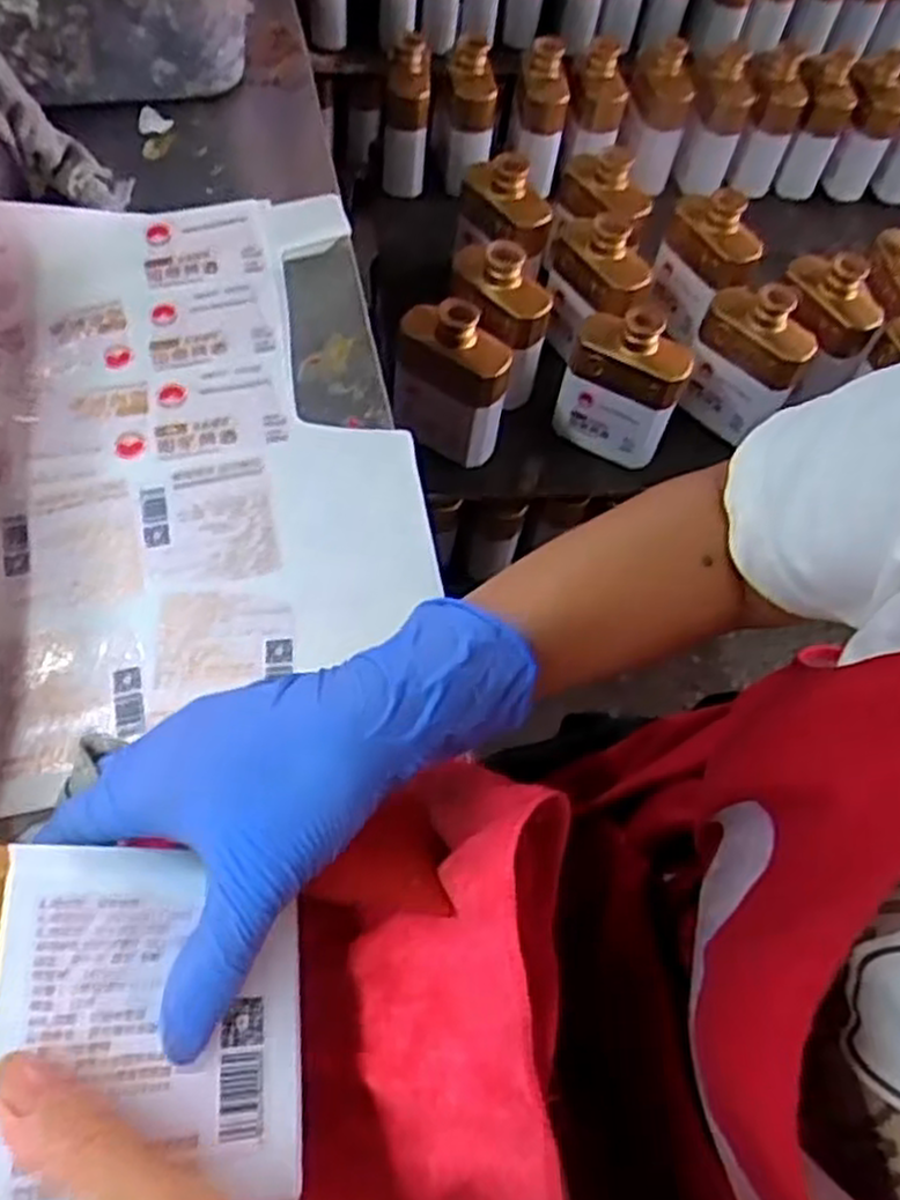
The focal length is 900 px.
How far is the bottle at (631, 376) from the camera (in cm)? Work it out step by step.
Opposite edges: (655, 306), (588, 453)
Actual size ≈ 16.1 cm
Size in pixels = sqrt((655 - 588)^2 + (453 - 306)^2) = 162 px
Distance = focal length * actual size / size in pixels = 900 * 16.1 / 162 = 89.4 cm
